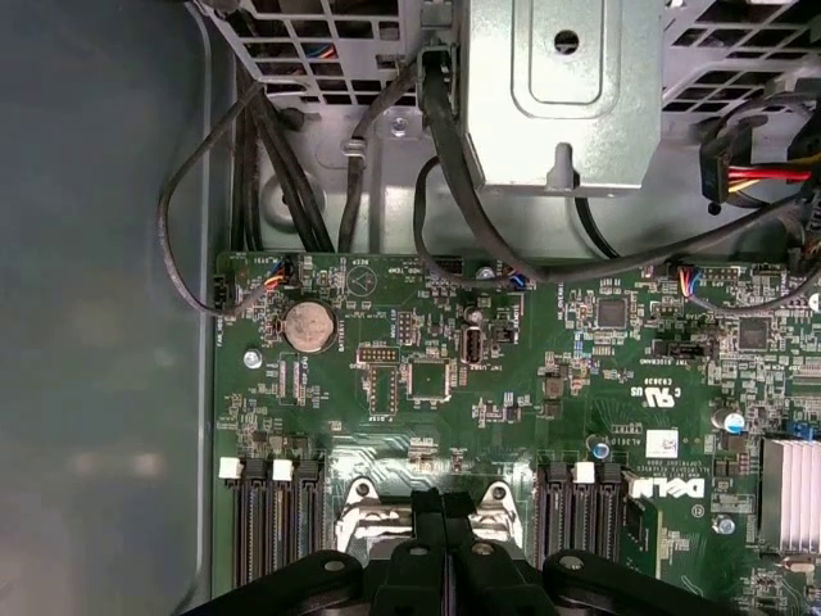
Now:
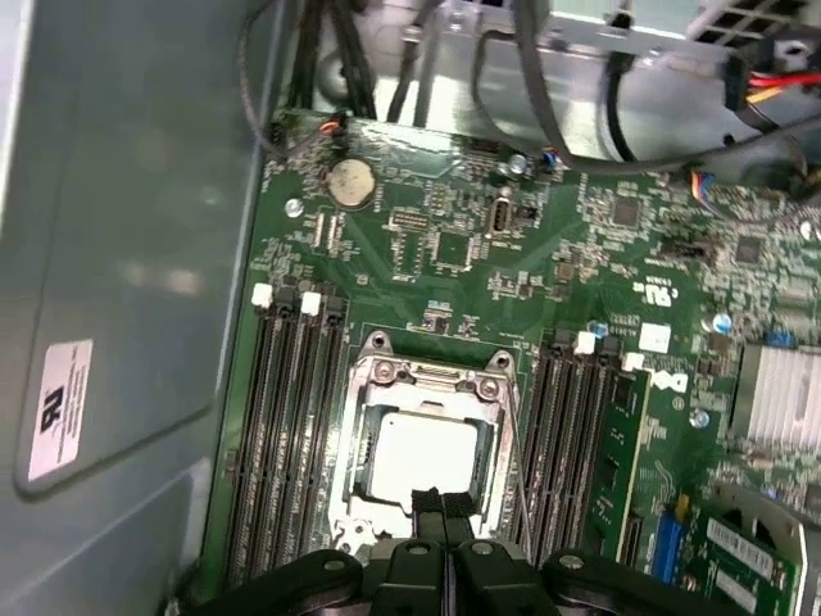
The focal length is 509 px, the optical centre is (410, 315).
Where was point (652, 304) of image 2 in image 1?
[654, 408]
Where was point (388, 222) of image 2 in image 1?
[355, 361]
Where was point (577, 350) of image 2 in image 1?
[577, 481]
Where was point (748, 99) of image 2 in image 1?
[730, 190]
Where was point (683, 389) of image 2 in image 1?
[701, 494]
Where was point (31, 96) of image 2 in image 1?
out of view
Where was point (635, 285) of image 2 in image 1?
[633, 390]
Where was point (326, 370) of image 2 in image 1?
[311, 528]
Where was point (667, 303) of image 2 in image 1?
[671, 404]
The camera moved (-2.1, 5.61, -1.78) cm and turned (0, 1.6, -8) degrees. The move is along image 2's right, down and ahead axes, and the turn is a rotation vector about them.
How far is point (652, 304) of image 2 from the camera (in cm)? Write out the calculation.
Match in image 1: (654, 408)
Lens distortion: small
With the camera's turn undone = (654, 408) rotated by (0, -1.6, 8) degrees = (622, 439)
Parallax in y = 439 - 304 = 135 px
Pixels from centre = 439 - 315 = 124 px
Depth = (focal length × move down - pixels from centre × move ahead) / parallax = (509 × 5.61 - 124 × (-1.78)) / 135 = (2855.49 - (-220.72)) / 135 = 3076.21 / 135 = 22.8 cm
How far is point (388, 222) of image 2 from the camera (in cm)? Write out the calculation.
Match in image 1: (355, 361)
Lens distortion: small
With the camera's turn undone = (355, 361) rotated by (0, -1.6, 8) degrees = (335, 352)
Parallax in y = 352 - 222 = 130 px
Pixels from centre = 352 - 315 = 37 px
Depth = (focal length × move down - pixels from centre × move ahead) / parallax = (509 × 5.61 - 37 × (-1.78)) / 130 = (2855.49 - (-65.86)) / 130 = 2921.35 / 130 = 22.5 cm
